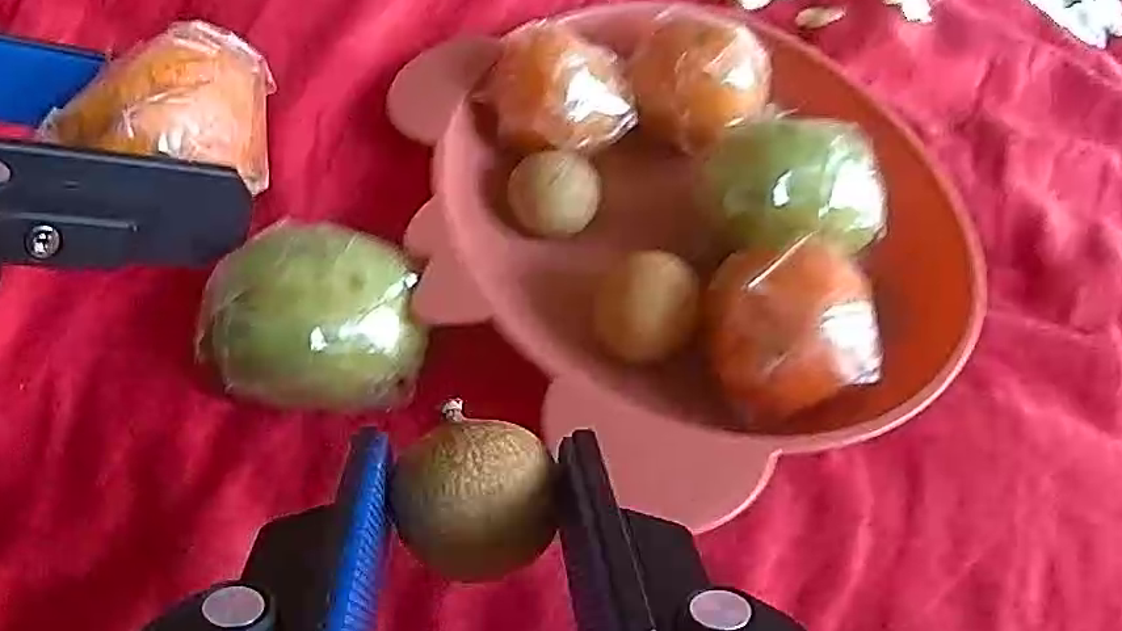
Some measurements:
[request] Does moving the pink plate seen at [944, 371] to the image centre require increasing its x-coordinate?
[reply] no
[request] After spinning the image a full circle, would the pink plate seen at [944, 371] lie right or left of centre?
[reply] right
[request] If the small brown fruit seen at [477, 497] and the wrapped green fruit seen at [311, 319] were each laid flat in a case, which would need the longer case, the wrapped green fruit seen at [311, 319] or the small brown fruit seen at [477, 497]?
[reply] the wrapped green fruit
[request] A snug case is made for the wrapped green fruit seen at [311, 319] and another for the small brown fruit seen at [477, 497]. Which case should the gripper reach for to store the wrapped green fruit seen at [311, 319], the bigger box or the smaller box?
[reply] the bigger box
